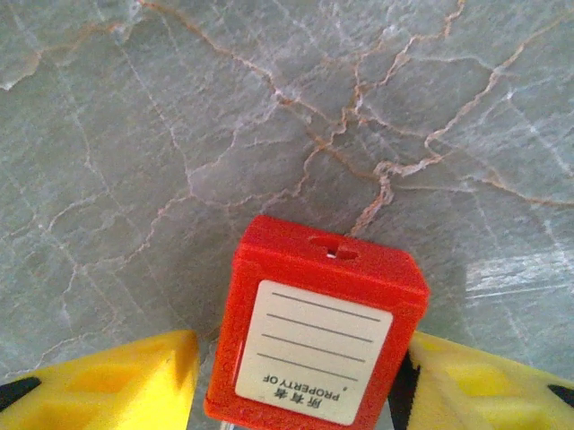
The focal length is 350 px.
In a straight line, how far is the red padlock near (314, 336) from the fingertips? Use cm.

2.6

